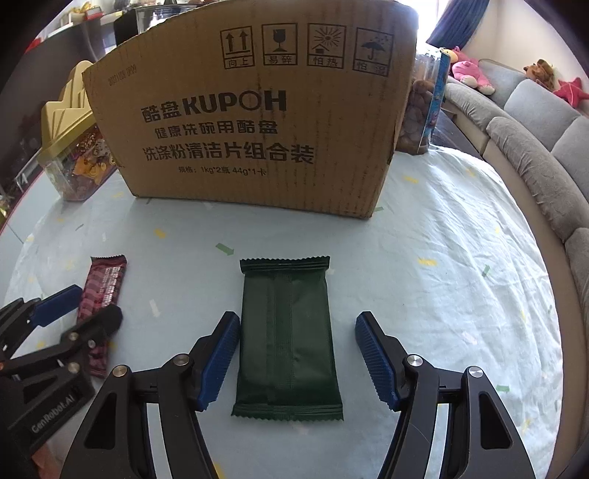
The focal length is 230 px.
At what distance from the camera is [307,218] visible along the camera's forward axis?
0.166 meters

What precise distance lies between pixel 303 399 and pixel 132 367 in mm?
105

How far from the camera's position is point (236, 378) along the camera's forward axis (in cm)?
10.3

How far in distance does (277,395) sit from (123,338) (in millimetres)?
107

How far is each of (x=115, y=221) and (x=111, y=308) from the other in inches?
4.27

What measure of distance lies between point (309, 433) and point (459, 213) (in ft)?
0.702

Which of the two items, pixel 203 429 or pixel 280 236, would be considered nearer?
pixel 203 429

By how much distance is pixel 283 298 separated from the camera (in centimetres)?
12.0

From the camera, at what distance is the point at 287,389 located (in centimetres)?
9.3

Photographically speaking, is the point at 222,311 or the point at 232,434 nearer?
the point at 232,434

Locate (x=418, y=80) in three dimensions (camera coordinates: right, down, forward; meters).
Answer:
(0.126, -0.181, 0.159)

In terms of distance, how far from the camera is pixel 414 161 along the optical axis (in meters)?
0.218

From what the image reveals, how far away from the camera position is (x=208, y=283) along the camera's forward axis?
0.135 meters

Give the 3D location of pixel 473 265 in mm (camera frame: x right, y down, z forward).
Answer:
(139, 9, 141)

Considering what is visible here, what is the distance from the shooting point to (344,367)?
0.106 metres

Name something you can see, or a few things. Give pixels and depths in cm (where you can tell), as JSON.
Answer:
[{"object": "grey sofa", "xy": [534, 155]}, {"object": "green packet", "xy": [287, 339], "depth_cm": 10.7}, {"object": "cardboard box", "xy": [258, 122], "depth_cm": 11.0}]

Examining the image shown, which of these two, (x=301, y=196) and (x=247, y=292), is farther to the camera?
(x=301, y=196)

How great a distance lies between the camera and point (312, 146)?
0.119 m
